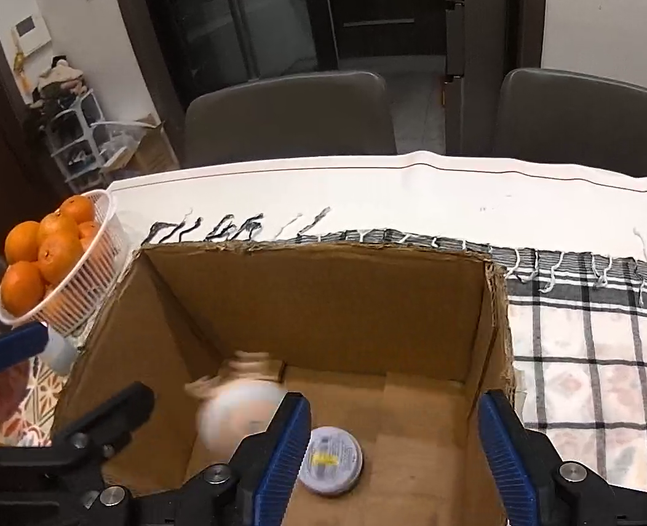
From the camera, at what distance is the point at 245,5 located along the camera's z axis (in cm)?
120.5

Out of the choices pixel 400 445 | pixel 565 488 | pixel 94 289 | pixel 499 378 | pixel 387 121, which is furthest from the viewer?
pixel 387 121

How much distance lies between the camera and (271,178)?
0.550 meters

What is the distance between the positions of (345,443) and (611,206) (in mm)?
424

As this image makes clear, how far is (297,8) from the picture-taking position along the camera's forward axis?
1183 mm

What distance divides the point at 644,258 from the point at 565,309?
14.1 cm

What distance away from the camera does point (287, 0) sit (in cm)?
116.6

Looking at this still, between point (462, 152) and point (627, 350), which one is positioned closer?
point (627, 350)

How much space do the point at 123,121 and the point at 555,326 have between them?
1890 mm

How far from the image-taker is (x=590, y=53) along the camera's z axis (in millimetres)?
870

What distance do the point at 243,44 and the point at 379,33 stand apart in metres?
1.882

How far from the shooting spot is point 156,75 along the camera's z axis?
1.426 meters

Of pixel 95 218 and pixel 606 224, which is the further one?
pixel 95 218

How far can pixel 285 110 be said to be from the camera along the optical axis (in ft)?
1.846

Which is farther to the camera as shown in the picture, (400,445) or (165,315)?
(165,315)

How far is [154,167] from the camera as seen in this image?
161.0cm

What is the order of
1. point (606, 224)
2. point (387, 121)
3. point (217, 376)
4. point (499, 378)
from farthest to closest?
point (387, 121)
point (606, 224)
point (217, 376)
point (499, 378)

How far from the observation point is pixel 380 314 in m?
0.228

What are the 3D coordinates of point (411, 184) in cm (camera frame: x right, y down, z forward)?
(10.9, -10.2, 47.0)

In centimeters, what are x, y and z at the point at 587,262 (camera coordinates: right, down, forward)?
(27.2, -0.7, 32.7)

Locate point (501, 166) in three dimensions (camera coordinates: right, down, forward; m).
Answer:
(0.233, -0.136, 0.460)

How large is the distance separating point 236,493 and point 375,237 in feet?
1.159

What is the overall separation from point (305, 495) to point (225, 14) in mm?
1590
